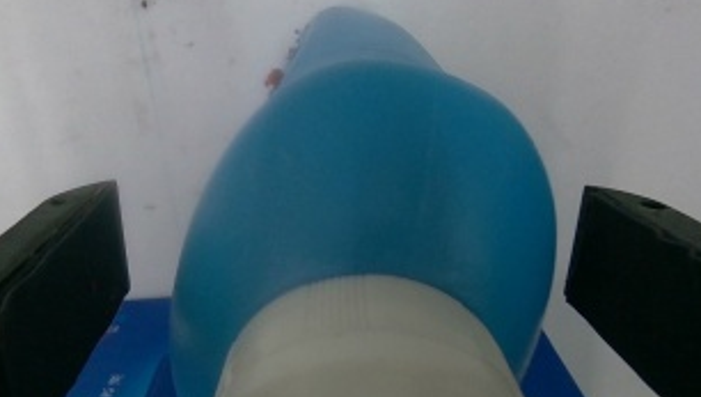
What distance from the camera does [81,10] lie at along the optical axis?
0.204 meters

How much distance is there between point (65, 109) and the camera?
0.219 metres

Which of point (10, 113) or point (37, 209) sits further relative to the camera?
point (10, 113)

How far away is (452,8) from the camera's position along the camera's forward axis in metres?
0.218

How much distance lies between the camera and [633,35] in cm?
22.6

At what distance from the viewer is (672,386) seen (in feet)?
0.265

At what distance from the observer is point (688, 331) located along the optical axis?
7.7 centimetres

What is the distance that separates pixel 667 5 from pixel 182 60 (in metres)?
0.212

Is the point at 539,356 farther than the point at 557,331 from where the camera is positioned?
No

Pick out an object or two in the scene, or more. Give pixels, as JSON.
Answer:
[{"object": "bottle", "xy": [363, 164]}]

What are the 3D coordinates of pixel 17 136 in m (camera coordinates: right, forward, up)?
(-0.161, 0.222, 0.030)

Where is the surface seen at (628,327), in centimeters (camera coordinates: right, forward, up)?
(4.5, 8.8, -2.1)

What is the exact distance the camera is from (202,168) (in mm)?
236

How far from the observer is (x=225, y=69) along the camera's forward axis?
22.1cm

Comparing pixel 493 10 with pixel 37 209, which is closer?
pixel 37 209

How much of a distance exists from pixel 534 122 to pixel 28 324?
0.223 meters

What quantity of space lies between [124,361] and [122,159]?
3.67 inches

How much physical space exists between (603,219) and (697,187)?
203mm
